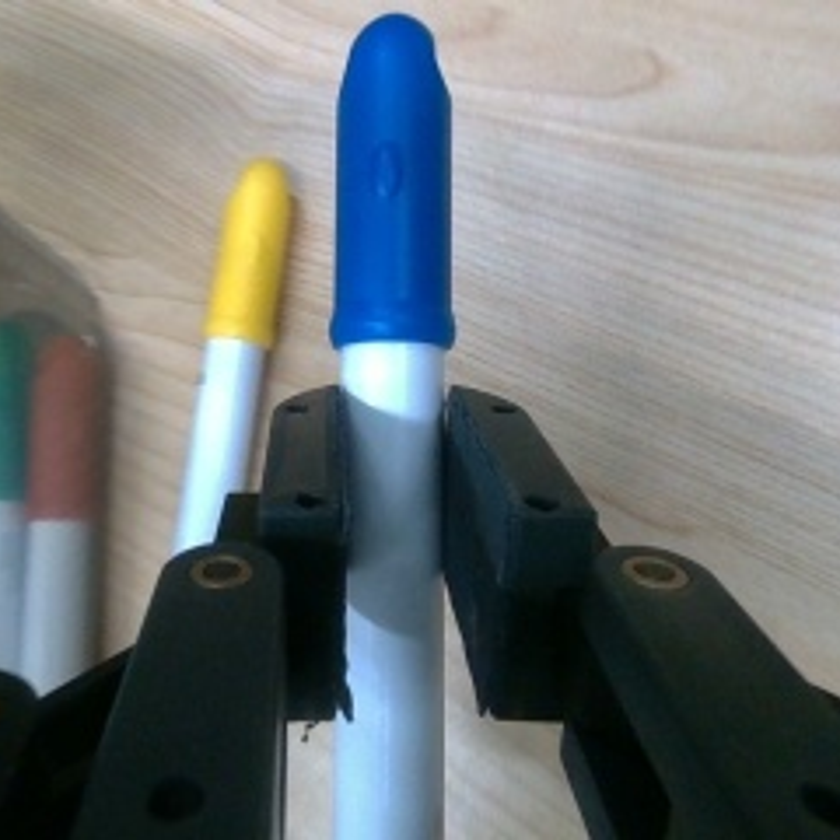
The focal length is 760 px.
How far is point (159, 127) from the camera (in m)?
0.22
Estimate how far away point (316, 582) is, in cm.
7.8
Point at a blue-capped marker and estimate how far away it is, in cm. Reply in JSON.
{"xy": [393, 288], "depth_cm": 9.9}
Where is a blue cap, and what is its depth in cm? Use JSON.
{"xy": [393, 236], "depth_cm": 10.0}
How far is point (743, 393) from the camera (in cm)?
15.9
